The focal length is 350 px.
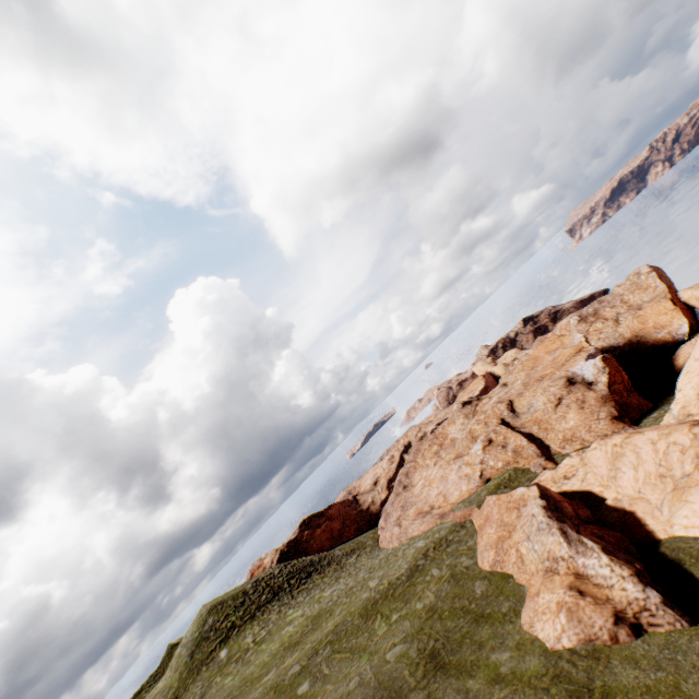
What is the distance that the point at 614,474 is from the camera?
20.3 m

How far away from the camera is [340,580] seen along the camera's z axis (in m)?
36.3

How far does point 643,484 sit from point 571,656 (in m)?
10.5

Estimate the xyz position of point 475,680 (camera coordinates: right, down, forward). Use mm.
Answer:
(4687, 12315, 12984)

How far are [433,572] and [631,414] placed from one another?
22.6 meters

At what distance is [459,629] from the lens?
16.5 m

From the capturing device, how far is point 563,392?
3550cm

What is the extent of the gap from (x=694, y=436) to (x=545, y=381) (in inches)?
940

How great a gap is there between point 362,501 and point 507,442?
138 feet

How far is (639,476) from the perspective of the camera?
1859 cm

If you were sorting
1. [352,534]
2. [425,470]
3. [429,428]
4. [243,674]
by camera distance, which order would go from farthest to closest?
[429,428] → [352,534] → [425,470] → [243,674]

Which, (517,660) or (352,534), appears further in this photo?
(352,534)

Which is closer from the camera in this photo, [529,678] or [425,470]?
[529,678]

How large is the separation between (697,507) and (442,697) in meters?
13.0

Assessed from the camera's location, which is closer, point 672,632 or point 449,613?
point 672,632

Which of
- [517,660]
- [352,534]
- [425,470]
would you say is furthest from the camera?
[352,534]

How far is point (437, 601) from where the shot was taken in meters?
19.9

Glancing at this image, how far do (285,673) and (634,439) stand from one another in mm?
25214

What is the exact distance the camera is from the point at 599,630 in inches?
479

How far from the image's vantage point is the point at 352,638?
70.3 feet

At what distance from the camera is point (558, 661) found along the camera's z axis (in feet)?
39.4

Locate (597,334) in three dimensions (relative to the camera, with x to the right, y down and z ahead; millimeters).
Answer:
(42456, -2519, 59719)

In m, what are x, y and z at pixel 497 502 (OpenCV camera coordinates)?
(10.74, 11.13, 25.36)
